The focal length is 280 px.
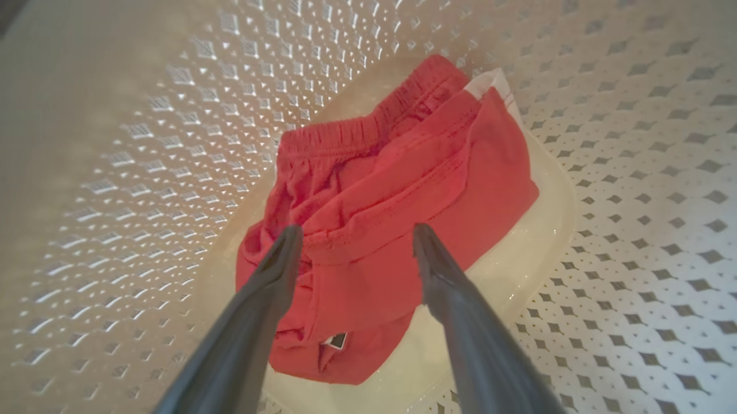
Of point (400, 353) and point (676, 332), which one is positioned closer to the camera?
point (676, 332)

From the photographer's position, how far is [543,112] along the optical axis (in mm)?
136

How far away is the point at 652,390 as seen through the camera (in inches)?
4.09

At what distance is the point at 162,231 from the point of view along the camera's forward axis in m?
0.148

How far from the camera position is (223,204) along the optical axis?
6.76 inches

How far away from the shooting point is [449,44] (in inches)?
5.37

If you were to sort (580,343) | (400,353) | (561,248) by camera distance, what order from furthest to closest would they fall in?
(400,353) → (561,248) → (580,343)

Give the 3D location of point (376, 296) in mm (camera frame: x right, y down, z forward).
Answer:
(6, 57, 162)

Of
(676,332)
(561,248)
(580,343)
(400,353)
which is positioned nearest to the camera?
(676,332)

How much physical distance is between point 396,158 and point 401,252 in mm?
51

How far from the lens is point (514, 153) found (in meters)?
0.148

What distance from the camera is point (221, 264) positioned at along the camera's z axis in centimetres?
19.9

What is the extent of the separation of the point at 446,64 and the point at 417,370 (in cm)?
19.8

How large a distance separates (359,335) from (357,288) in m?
0.044

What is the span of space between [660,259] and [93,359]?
0.906ft

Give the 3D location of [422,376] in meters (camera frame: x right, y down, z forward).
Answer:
(0.040, 0.126, 0.197)

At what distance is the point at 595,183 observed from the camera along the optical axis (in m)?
0.140

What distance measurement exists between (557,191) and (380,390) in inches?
7.12

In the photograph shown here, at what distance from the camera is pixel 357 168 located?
0.533 ft

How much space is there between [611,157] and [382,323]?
0.145 meters

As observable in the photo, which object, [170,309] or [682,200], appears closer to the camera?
[682,200]

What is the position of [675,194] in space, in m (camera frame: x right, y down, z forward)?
(0.124, -0.001, 0.107)

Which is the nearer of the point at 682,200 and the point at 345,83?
the point at 682,200
